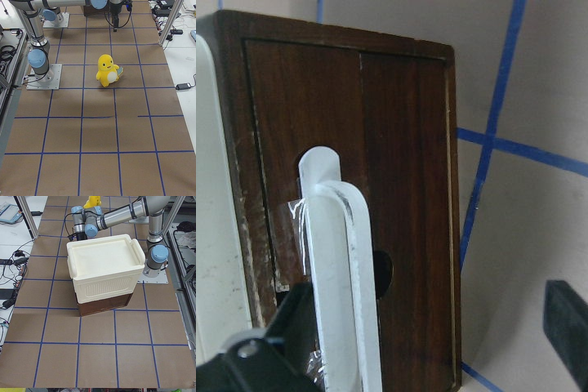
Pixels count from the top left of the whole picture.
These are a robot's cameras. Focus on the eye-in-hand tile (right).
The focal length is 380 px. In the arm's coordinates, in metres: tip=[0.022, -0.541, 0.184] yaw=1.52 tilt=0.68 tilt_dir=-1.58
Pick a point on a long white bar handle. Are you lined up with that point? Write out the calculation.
Long white bar handle: at (338, 269)
Spot straight below the gripper: (567, 200)
Offset right in the image ~ -0.093 m
Offset up in the image ~ -0.028 m
Image right, in the arm's axes = (cos(yaw), sin(yaw)) = (cos(1.52), sin(1.52)) = (0.051, 0.999)
Image up, in the arm's axes = (-sin(yaw), cos(yaw)) = (-0.999, 0.051)
Move = offset right * image right + offset up * image up = -0.093 * (0.051, 0.999) + (-0.028) * (-0.999, 0.051) = (0.023, -0.094) m
New position = tip + move = (0.022, -0.541) + (0.023, -0.094) = (0.045, -0.635) m
Length of the move = sqrt(0.023**2 + (-0.094)**2) = 0.097 m
Lined up (within 0.02 m)? 0.097 >= 0.02, so no
